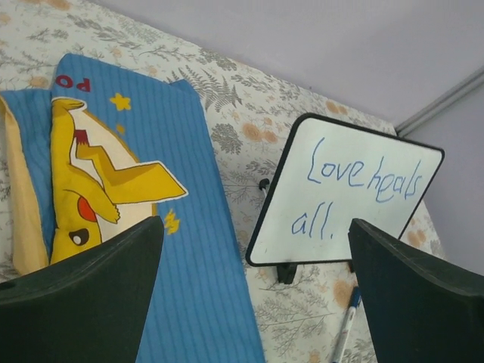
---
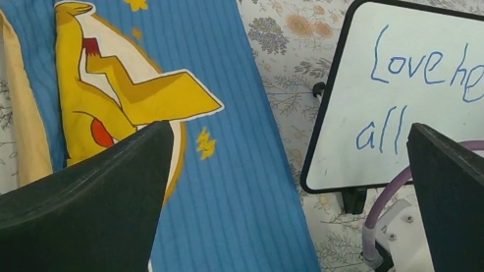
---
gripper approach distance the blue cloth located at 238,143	151 mm.
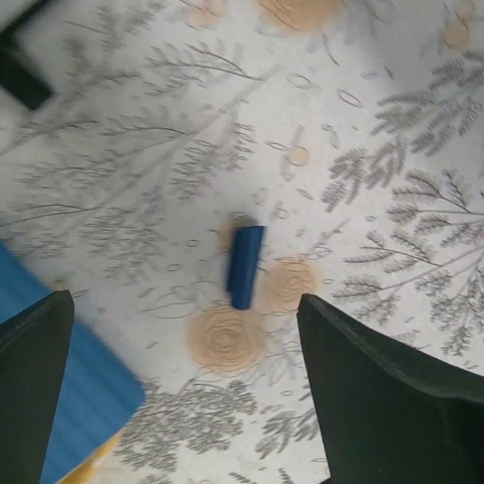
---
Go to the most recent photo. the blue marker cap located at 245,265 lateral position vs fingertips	Right 27 mm.
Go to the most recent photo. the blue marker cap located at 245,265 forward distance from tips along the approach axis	46 mm.
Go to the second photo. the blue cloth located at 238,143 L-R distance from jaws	Left 61 mm.
